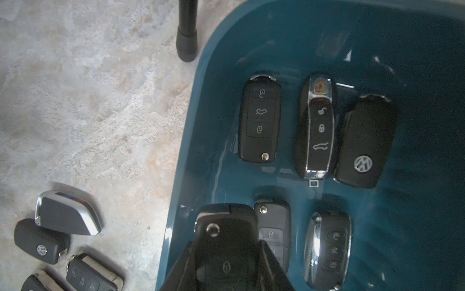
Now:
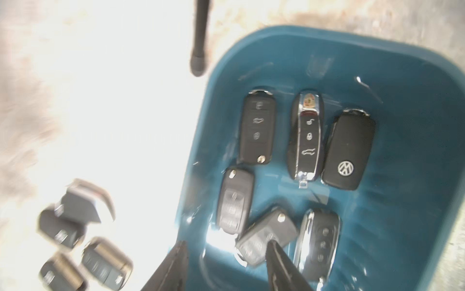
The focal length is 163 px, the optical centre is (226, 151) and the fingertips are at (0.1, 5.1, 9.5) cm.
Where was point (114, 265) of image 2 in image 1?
[105, 276]
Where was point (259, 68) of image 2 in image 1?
[261, 48]
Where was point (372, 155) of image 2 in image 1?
[393, 148]
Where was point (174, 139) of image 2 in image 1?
[164, 135]
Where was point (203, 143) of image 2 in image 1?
[197, 138]
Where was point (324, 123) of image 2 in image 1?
[337, 112]
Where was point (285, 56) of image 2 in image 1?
[292, 31]
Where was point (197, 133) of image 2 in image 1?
[188, 125]
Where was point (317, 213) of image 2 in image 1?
[325, 216]
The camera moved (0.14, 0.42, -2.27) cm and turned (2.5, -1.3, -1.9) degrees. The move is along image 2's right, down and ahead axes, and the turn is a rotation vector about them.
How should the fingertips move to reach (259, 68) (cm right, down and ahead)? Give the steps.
Match in image 1: (261, 48)
Lens distortion: small
Without the rotation = (261, 48) rotated by (-2.5, 1.3, 1.9) degrees = (267, 58)
Parallax in y = 58 - 68 = -10 px
Pixels from centre = 58 - 151 = -93 px
Depth = (focal length * move down - pixels from centre * move ahead) / parallax = (163 * 0.42 - (-93) * (-2.27)) / (-10) = (68.46 - 211.11) / (-10) = -142.65 / (-10) = 14.3 cm
Right of the camera ≈ 2.9 cm
Down from the camera ≈ -6.8 cm
Offset = (right, down, depth) - fingertips = (2.9, -6.8, 14.3) - (0.1, 5.1, 9.5) = (2.8, -11.9, 4.8) cm
Is that point where the fingertips would close? no
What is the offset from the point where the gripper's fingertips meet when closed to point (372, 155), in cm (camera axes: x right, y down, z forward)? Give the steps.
Match in image 1: (393, 148)
Lens distortion: small
Without the rotation = (393, 148) rotated by (-2.5, 1.3, 1.9) degrees = (401, 161)
Parallax in x = 401 - 372 = 29 px
Pixels from centre = 401 - 226 = 175 px
Depth = (focal length * move right - pixels from centre * move ahead) / parallax = (163 * 0.14 - 175 * (-2.27)) / 29 = (22.82 - (-397.25)) / 29 = 420.07 / 29 = 14.5 cm
Right of the camera = (x - centre x) * depth / focal length = (372 - 226) * 14.5 / 163 = 13.0 cm
Down from the camera = (y - centre y) * depth / focal length = (155 - 151) * 14.5 / 163 = 0.4 cm
Offset = (right, down, depth) - fingertips = (13.0, 0.4, 14.5) - (0.1, 5.1, 9.5) = (12.9, -4.7, 5.0) cm
Is that point where the fingertips would close? no
